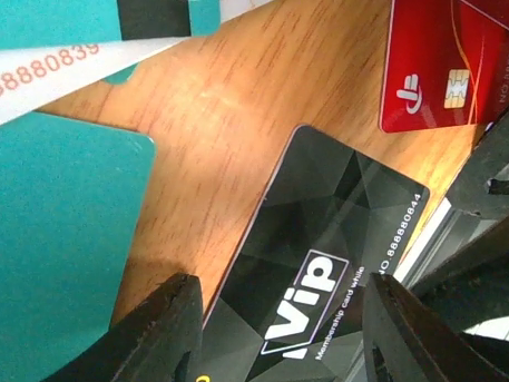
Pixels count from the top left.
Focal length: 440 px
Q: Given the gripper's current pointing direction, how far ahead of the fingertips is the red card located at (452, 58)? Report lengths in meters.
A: 0.049 meters from the fingertips.
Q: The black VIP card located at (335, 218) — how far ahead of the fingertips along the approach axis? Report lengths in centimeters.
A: Roughly 2.2 centimeters ahead of the tips.
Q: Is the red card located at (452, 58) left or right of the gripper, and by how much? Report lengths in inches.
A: Roughly 1.8 inches to the right for the red card located at (452, 58).
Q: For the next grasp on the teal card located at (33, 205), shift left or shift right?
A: The teal card located at (33, 205)? left.
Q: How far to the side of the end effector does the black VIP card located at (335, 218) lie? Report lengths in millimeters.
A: 14 millimeters to the right or so.
